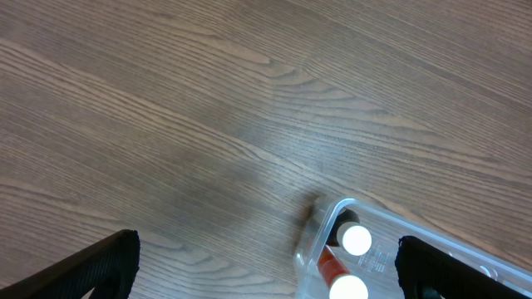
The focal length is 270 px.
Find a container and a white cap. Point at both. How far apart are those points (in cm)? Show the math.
Container: at (371, 266), depth ~ 38.2 cm
White cap: at (353, 235), depth ~ 26.4 cm
Offset across the image ~ 10.4 cm
Depth offset = 38.2 - 26.4 = 11.8 cm
Distance = sqrt(offset across the image**2 + depth offset**2) = sqrt(10.4**2 + 11.8**2) = 15.7 cm
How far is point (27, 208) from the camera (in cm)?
34.7
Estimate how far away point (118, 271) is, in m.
0.083
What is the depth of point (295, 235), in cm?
37.4
